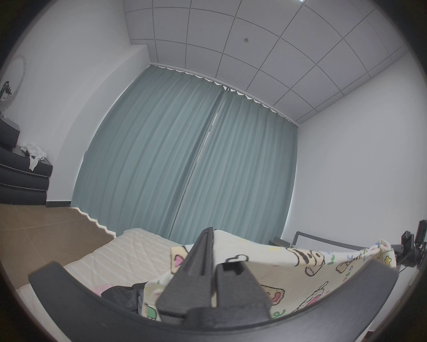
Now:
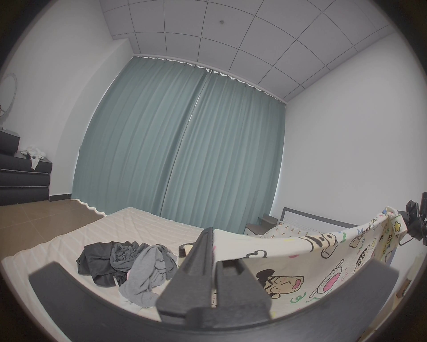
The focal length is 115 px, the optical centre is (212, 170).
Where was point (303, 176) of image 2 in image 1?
[316, 201]
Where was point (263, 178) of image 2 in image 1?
[276, 201]
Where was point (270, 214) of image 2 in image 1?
[281, 238]
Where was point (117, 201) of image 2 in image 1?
[122, 217]
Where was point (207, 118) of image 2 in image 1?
[224, 137]
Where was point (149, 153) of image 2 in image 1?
[162, 170]
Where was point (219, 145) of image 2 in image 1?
[235, 166]
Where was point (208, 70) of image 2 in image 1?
[225, 88]
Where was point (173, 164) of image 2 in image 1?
[187, 184]
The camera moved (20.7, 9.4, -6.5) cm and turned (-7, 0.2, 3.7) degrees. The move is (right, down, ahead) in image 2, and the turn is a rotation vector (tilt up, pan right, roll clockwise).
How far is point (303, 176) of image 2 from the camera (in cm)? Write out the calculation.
Match in image 1: (316, 201)
Lens distortion: too large to triangulate
Estimated depth ≈ 130.4 cm
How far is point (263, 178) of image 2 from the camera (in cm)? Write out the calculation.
Match in image 1: (276, 201)
Lens distortion: too large to triangulate
Estimated depth ≈ 176.0 cm
